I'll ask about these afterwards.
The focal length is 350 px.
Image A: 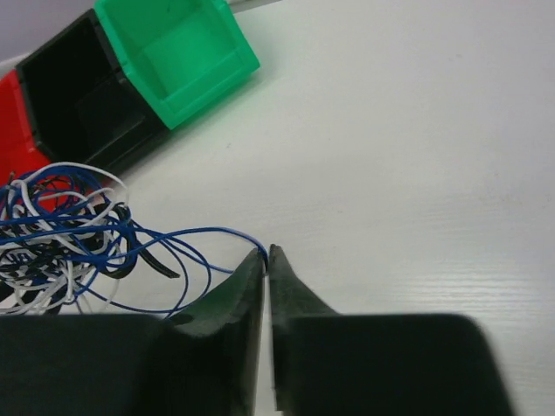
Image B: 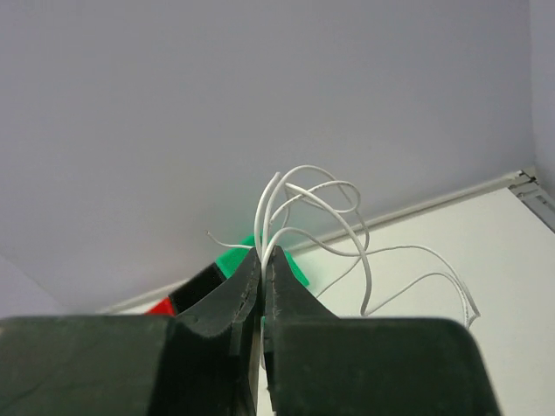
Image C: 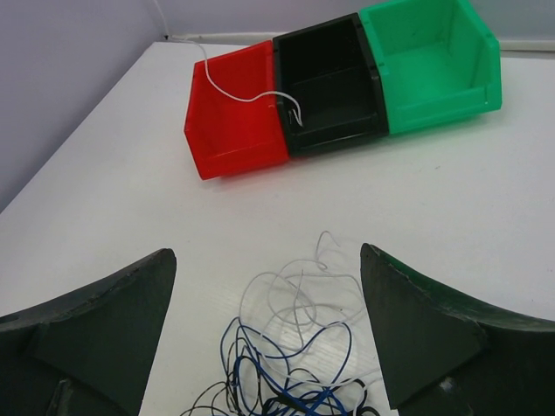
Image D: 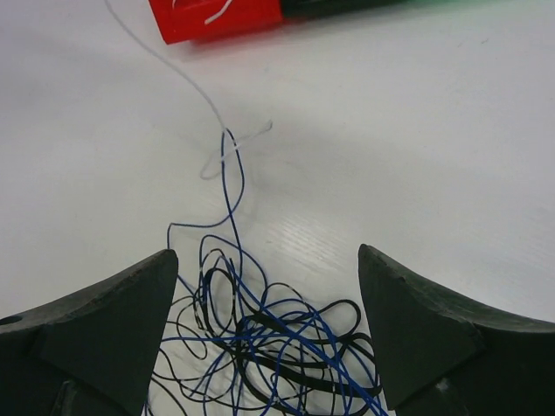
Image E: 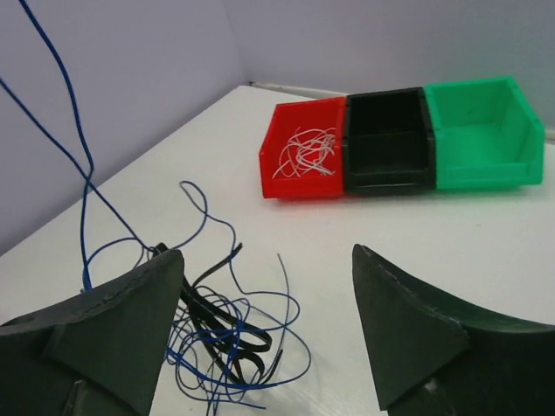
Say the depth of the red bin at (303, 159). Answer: About 53.0 centimetres
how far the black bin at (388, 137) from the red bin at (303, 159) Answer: About 16.5 centimetres
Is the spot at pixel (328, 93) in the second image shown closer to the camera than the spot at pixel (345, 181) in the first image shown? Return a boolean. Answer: False
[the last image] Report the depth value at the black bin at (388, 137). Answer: About 58.6 centimetres
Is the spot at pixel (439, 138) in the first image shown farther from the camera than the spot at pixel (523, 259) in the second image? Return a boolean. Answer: False
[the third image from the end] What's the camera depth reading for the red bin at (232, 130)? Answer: About 51.7 centimetres
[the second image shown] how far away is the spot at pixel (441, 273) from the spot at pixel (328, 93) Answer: About 36.3 centimetres
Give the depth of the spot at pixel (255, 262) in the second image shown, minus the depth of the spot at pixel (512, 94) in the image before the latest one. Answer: -14.7 centimetres
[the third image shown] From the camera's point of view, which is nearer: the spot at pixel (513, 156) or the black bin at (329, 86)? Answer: The spot at pixel (513, 156)
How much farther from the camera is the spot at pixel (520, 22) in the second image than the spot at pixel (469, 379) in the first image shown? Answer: 50.5 centimetres
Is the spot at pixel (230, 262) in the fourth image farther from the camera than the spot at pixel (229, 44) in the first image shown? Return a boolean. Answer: False
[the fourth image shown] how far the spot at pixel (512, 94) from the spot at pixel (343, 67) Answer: About 13.7 centimetres
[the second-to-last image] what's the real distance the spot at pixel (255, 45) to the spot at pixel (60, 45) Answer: About 25.6 centimetres
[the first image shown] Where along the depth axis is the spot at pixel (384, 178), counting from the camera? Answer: About 31.2 centimetres
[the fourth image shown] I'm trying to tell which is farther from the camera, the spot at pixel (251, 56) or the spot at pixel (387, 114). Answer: The spot at pixel (251, 56)
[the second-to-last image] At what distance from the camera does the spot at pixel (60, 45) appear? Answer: About 41.8 centimetres
